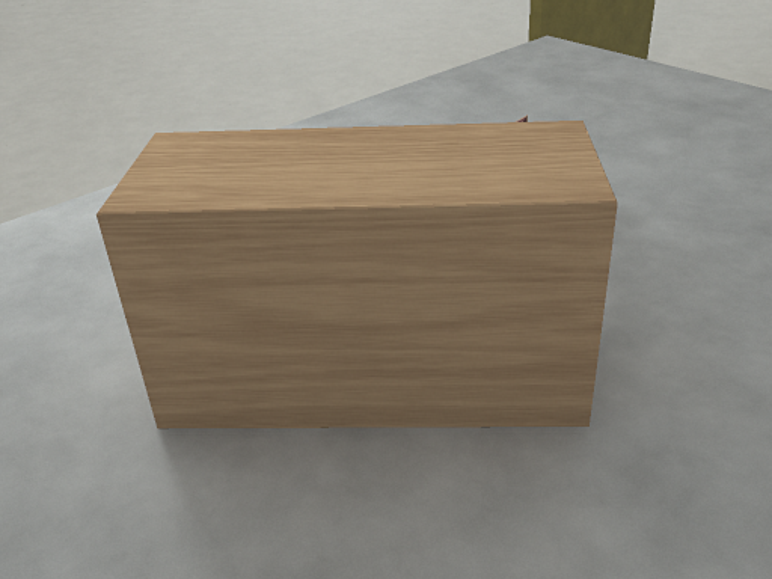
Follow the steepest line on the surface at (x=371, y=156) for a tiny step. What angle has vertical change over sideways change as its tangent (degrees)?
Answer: ~0 degrees.
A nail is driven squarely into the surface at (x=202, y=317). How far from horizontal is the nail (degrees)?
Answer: ~0 degrees.
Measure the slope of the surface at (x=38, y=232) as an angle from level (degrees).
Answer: ~0 degrees.
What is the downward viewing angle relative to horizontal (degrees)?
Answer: ~34 degrees.
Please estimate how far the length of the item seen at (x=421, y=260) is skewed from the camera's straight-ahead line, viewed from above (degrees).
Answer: ~86 degrees.
